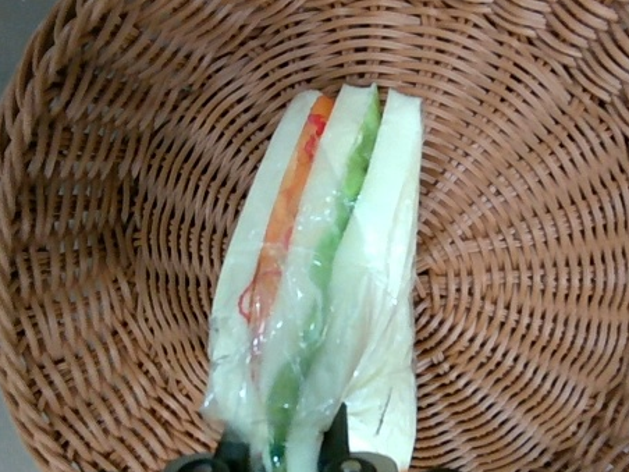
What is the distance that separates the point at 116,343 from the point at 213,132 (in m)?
0.101

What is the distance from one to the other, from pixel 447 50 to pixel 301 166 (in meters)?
0.082

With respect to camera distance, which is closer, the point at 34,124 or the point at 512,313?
the point at 34,124

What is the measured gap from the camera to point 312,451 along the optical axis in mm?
133

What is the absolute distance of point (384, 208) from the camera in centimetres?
16.2

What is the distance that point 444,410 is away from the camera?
234 millimetres

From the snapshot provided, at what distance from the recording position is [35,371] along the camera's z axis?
220 mm

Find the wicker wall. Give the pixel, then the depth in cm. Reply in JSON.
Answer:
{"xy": [579, 53], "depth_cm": 18.7}

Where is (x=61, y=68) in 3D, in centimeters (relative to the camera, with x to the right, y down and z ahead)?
(-8.7, -5.8, 19.1)

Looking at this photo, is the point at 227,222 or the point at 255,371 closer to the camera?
the point at 255,371

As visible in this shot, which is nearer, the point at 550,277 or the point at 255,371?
the point at 255,371

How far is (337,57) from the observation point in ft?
0.686

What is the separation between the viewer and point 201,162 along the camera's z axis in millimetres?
227

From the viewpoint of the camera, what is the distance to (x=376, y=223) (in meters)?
0.160

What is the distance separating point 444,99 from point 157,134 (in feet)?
0.389

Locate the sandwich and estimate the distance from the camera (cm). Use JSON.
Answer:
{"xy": [323, 320], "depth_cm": 14.6}

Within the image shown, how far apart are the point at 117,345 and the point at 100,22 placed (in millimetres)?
133

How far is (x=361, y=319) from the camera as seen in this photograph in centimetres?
15.0

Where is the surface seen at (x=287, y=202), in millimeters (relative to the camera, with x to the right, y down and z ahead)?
(-8, -10, 161)
